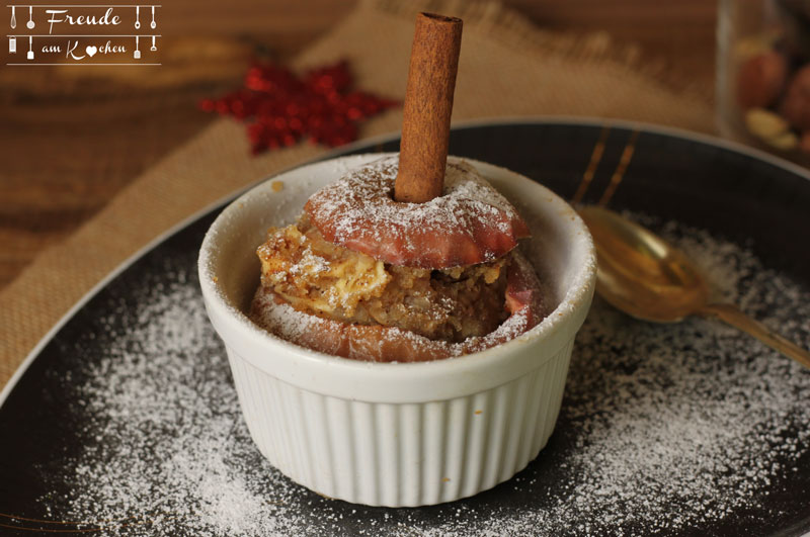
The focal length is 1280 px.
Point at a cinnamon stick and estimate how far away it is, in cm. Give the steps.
Position in the image: (428, 108)
Edge pixels: (416, 201), (440, 15)
Span in pixels = √((440 - 416)² + (201 - 15)²) = 188 px
Actual span ≈ 4.2 cm
Distance = focal length × actual span / span in pixels = 1280 × 4.2 / 188 = 28.6 cm
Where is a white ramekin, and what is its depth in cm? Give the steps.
Position in the image: (397, 399)
Edge pixels: (227, 351), (564, 378)
Span in pixels = √((564 - 227)² + (378 - 351)²) = 338 px
Actual span ≈ 7.7 cm
Distance = focal length × actual span / span in pixels = 1280 × 7.7 / 338 = 29.2 cm
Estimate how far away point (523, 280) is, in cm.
30.8
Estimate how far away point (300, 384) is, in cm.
28.0
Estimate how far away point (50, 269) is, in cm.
41.3
